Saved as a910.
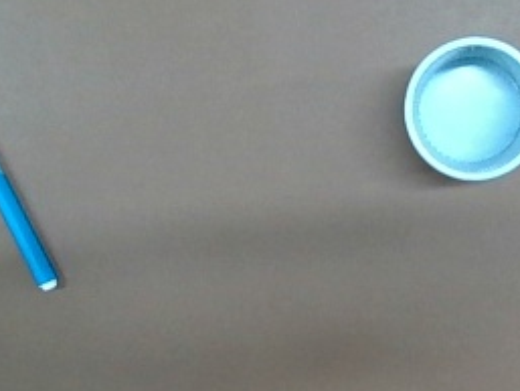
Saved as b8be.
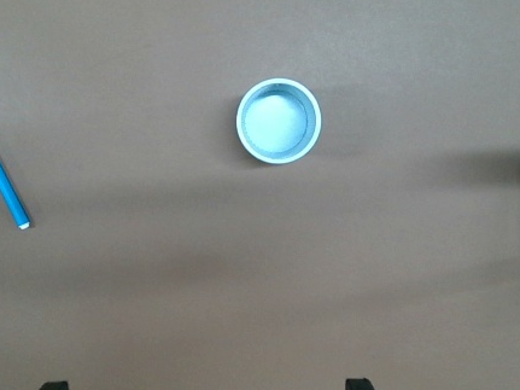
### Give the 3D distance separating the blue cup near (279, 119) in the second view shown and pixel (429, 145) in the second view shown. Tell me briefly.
approx 19.4 cm

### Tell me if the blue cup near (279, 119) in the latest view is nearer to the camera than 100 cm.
yes

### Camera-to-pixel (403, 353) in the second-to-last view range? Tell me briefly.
I'd estimate 61.7 cm.

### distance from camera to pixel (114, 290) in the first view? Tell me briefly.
Maybe 66.5 cm.

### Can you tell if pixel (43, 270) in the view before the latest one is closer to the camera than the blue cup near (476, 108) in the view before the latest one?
no

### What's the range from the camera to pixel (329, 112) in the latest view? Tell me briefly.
Depth: 59.7 cm.

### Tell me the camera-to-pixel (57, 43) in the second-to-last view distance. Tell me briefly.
The camera is 64.8 cm from pixel (57, 43) in the second-to-last view.

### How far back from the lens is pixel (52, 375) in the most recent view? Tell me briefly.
Roughly 66.2 cm.

